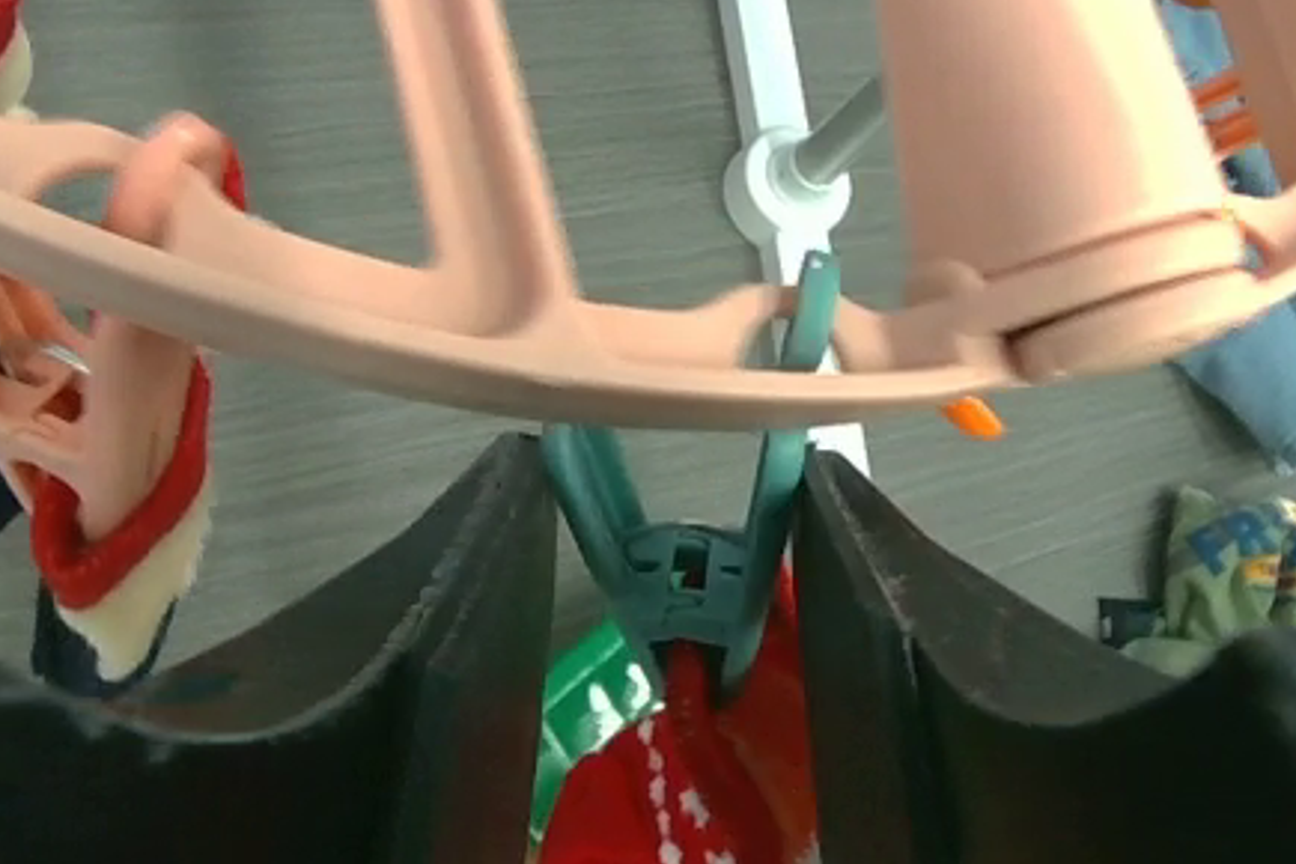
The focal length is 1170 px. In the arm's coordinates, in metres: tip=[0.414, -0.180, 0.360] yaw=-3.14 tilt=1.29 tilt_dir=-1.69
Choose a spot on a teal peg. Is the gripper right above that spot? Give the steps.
Teal peg: pixel (683, 558)
Going straight down, the gripper lands at: (674, 465)
Error right in the image ≈ 0.004 m
Error up in the image ≈ -0.011 m
Image right, in the arm's axes = (cos(yaw), sin(yaw)) = (cos(-3.14), sin(-3.14)) = (-1.000, -0.002)
Image up, in the arm's axes = (-sin(yaw), cos(yaw)) = (0.002, -1.000)
Move = error right × image right + error up × image up = 0.004 × (-1.000, -0.002) + (-0.011) × (0.002, -1.000) = (-0.004, 0.011) m
New position = tip + move = (0.414, -0.180) + (-0.004, 0.011) = (0.410, -0.169) m
Distance to move = √((-0.004)² + 0.011²) = 0.012 m
Lined up (within 0.02 m)? 0.012 < 0.02, so yes
